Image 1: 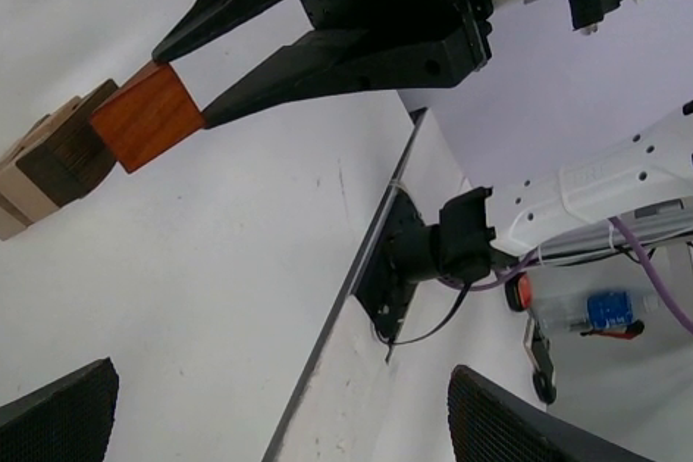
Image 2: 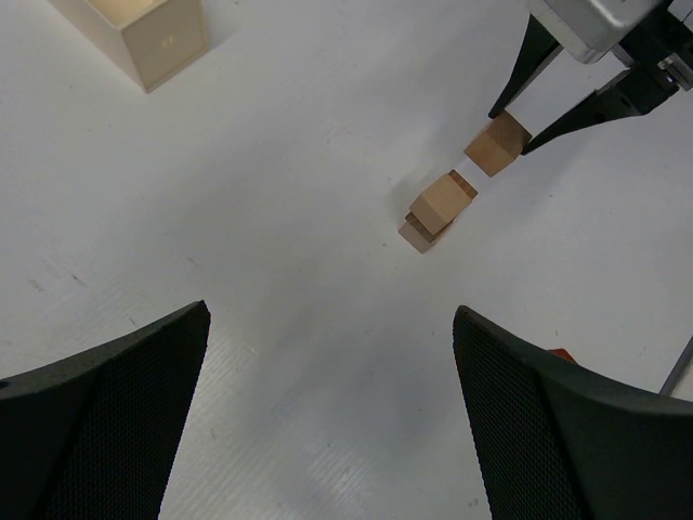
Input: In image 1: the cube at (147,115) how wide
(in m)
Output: 0.041
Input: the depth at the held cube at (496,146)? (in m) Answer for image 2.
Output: 0.297
